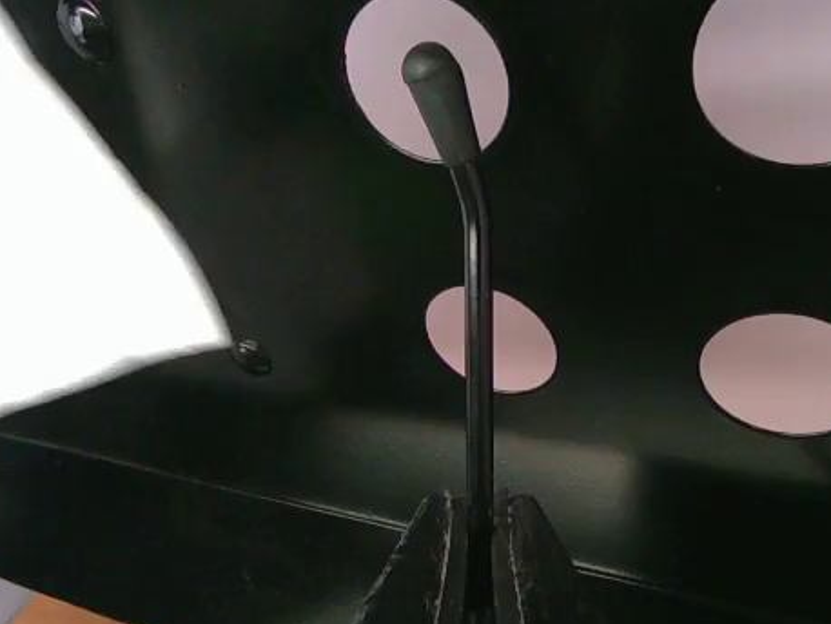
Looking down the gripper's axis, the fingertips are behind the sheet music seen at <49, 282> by 6.0 cm.
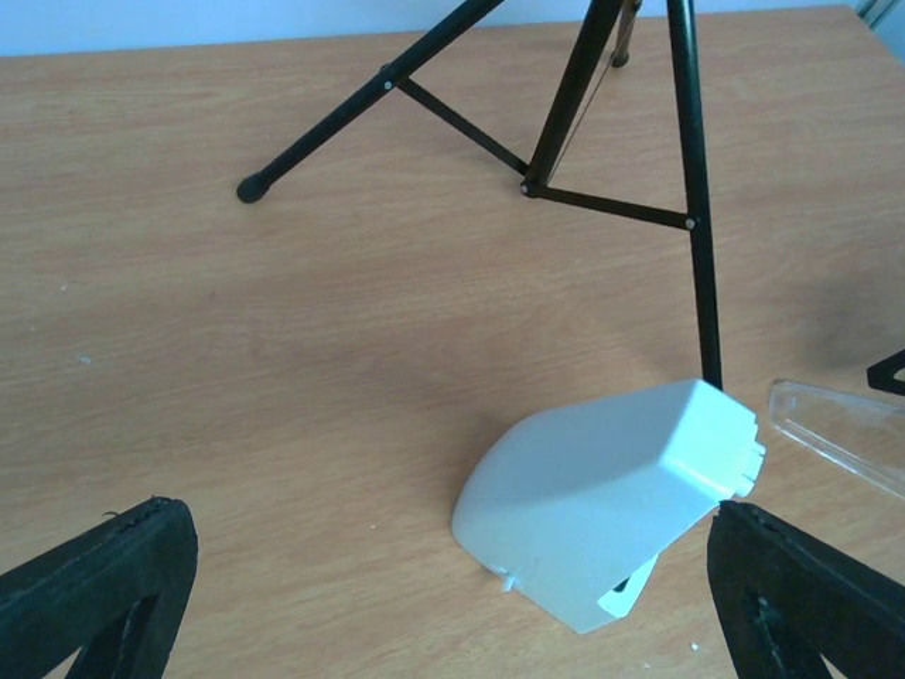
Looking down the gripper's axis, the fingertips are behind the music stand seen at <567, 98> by 33.9 cm.
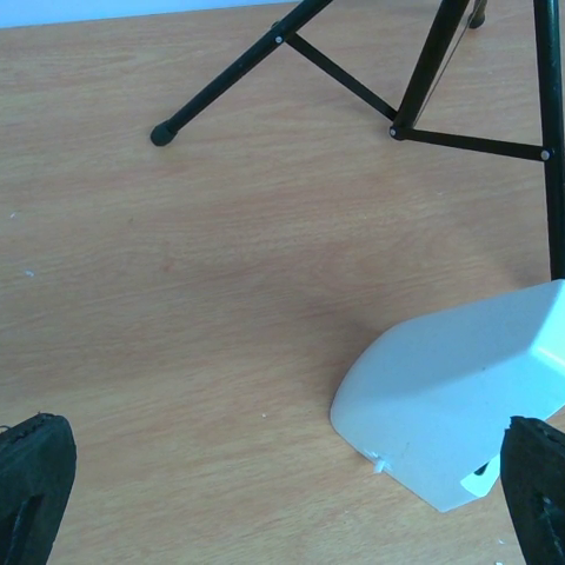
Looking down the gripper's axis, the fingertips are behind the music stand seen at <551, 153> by 24.8 cm.
